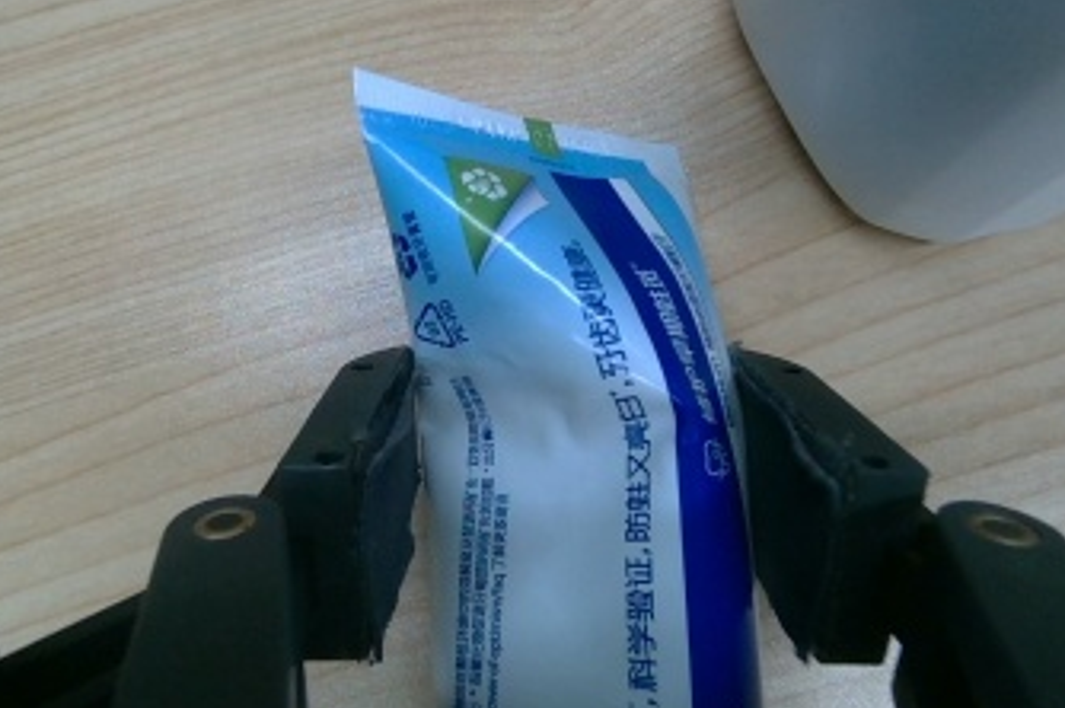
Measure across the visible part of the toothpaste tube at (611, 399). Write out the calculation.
Real size ≈ 3.8 cm
Endpoints: (419, 425), (729, 384)
Apparent size = √((729 − 419)² + (425 − 384)²) = 313 px
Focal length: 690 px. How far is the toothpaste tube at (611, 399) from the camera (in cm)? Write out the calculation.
Depth = focal length × real size ÷ apparent size = 690 × 3.8 ÷ 313 = 8.4 cm
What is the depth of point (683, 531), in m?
0.080
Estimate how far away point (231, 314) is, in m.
0.126
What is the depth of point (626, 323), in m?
0.085
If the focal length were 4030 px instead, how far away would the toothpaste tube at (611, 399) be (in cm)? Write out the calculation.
Depth = focal length × real size ÷ apparent size = 4030 × 3.8 ÷ 313 = 48.9 cm
